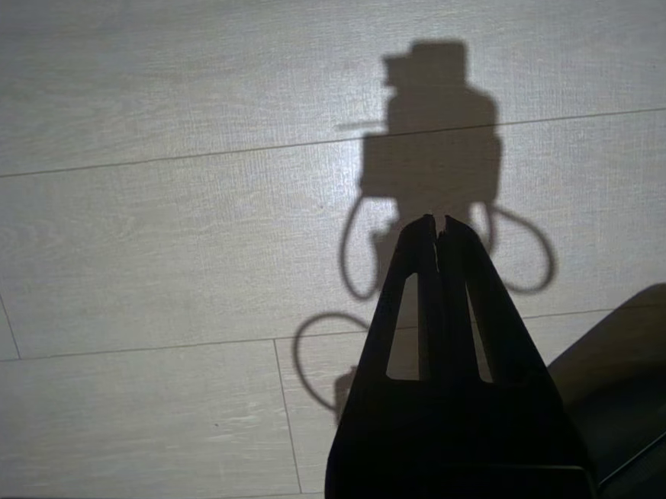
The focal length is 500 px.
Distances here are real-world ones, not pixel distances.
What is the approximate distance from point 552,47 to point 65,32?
0.447 meters

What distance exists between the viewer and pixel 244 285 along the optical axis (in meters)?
0.525

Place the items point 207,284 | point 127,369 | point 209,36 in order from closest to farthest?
point 209,36, point 207,284, point 127,369

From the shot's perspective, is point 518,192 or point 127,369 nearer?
point 518,192

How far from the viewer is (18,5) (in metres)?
0.491

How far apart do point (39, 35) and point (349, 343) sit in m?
0.415

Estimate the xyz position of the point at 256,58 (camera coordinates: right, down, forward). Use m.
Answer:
(-0.068, -0.176, 0.470)

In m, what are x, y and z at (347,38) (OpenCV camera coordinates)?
(0.014, -0.192, 0.455)

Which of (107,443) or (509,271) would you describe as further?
(107,443)

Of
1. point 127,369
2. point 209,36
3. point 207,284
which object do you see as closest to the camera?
point 209,36

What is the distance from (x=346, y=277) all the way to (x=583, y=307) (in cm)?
24.4

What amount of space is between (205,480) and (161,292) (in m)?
0.233

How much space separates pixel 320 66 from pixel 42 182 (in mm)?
302

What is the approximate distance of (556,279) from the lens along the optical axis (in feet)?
1.566

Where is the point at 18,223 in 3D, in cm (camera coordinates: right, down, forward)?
(-31.8, -2.6, 54.7)

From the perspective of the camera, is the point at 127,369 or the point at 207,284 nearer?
the point at 207,284

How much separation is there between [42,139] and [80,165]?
0.141ft

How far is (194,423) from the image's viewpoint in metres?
0.577

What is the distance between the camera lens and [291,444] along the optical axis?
22.28 inches

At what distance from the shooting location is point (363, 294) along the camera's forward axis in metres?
0.508

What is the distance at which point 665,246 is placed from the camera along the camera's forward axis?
454mm

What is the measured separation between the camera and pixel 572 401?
0.502 meters

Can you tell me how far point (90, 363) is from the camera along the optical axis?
577 mm
